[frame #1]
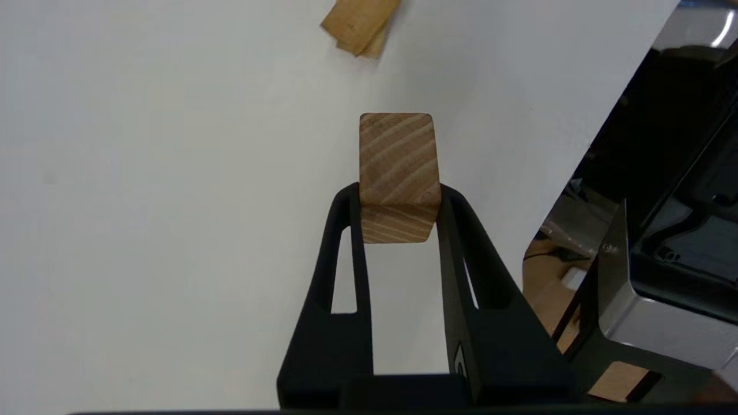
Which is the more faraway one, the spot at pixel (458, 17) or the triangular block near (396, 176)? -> The spot at pixel (458, 17)
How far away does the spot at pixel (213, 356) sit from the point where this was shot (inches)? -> 15.4 in
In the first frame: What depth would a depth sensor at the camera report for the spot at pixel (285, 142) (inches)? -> 11.7 in
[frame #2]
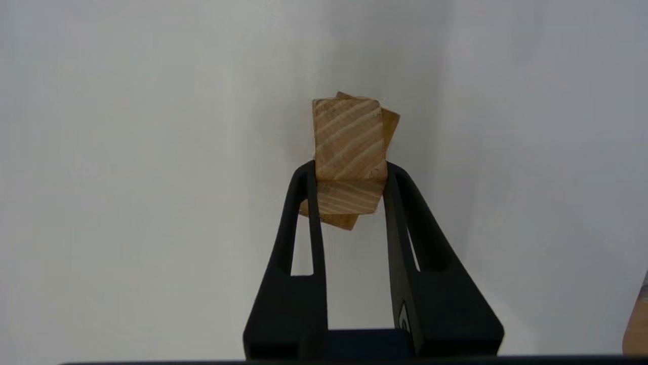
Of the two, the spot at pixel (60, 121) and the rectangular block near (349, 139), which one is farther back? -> The spot at pixel (60, 121)
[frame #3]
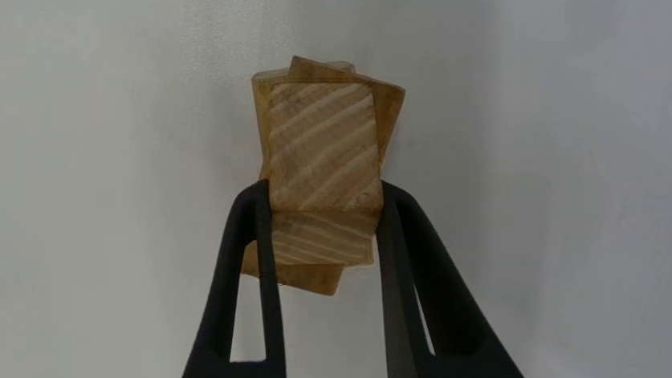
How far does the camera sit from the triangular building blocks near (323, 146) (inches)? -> 4.8 in
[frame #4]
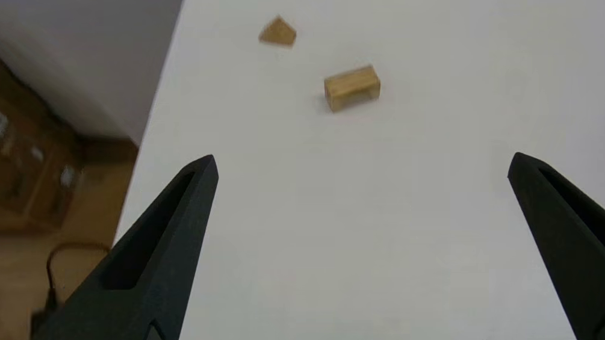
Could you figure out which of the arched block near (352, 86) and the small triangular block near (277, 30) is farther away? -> The small triangular block
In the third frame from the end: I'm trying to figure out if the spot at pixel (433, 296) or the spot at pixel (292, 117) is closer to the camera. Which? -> The spot at pixel (433, 296)
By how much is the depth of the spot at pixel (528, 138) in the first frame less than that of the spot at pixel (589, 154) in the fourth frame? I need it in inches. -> 4.1 in
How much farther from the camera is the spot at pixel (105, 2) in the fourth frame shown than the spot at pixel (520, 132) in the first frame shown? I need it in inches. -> 18.3 in
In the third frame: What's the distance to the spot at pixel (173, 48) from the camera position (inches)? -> 6.3 in
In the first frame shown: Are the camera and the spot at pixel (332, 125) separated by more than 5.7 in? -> Yep
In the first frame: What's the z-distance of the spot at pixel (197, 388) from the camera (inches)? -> 16.2 in
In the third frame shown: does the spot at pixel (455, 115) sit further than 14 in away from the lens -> Nope
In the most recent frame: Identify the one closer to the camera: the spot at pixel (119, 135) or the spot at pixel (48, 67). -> The spot at pixel (48, 67)
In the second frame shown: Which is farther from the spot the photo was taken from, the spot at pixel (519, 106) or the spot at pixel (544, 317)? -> The spot at pixel (544, 317)
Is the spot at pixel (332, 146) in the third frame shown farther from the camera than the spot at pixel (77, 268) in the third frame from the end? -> Nope
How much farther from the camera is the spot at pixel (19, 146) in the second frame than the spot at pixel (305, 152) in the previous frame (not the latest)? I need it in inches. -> 2.5 in
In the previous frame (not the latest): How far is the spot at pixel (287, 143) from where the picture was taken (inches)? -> 4.8 in
